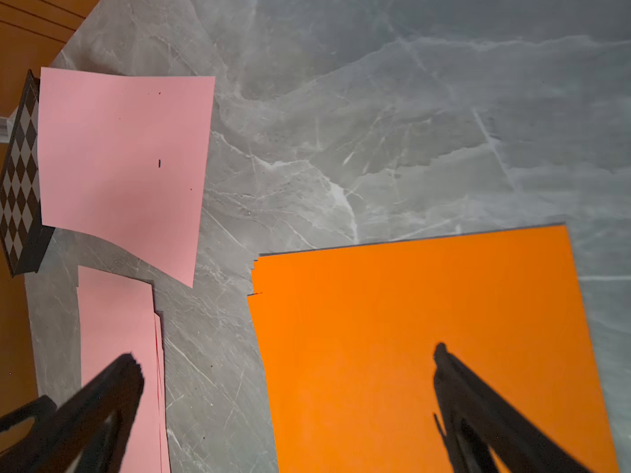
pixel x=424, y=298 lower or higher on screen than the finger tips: higher
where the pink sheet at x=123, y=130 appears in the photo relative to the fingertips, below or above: above
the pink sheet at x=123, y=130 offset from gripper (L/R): left: 0.218 m
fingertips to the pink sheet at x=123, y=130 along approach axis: 0.330 m
